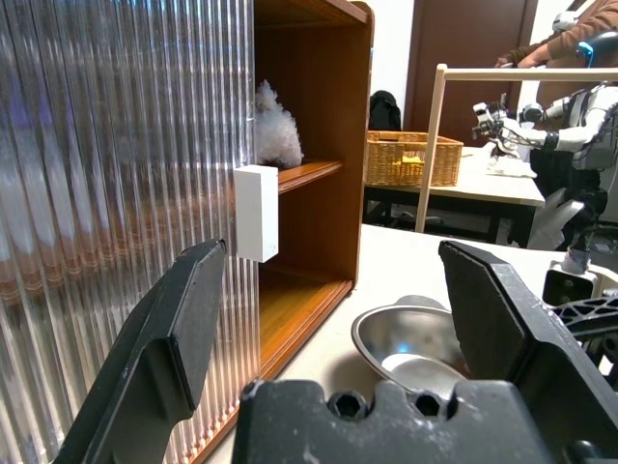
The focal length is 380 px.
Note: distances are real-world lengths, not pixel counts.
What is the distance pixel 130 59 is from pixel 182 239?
0.093 meters

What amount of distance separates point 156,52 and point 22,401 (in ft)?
0.528

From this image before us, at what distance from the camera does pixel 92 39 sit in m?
0.149

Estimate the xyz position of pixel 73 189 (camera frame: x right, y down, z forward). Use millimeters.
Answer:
(-95, -18, 153)

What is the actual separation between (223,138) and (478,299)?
18.7 cm

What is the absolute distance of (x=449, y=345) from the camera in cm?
37.4

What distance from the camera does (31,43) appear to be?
0.428 ft

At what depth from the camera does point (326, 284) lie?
0.500m

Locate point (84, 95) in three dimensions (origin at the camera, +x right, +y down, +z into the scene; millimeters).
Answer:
(-89, -55, 150)

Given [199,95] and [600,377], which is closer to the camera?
[600,377]

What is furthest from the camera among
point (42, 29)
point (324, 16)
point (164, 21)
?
point (324, 16)

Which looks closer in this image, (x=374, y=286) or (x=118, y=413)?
(x=118, y=413)

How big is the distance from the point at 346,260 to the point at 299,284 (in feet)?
0.231

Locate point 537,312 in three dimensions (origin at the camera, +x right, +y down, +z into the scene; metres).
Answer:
(0.045, 0.015, 0.074)

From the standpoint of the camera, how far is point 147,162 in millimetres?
184

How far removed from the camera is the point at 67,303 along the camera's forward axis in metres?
0.159

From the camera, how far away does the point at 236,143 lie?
0.245 m

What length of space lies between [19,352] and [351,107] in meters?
0.395

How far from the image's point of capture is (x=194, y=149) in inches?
8.38

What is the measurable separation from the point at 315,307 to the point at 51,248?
1.037 ft

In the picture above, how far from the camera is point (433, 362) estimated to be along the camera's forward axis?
0.371 metres

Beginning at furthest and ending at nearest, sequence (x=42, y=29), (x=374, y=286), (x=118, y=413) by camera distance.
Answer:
(x=374, y=286) → (x=42, y=29) → (x=118, y=413)

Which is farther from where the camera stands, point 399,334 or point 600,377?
point 399,334
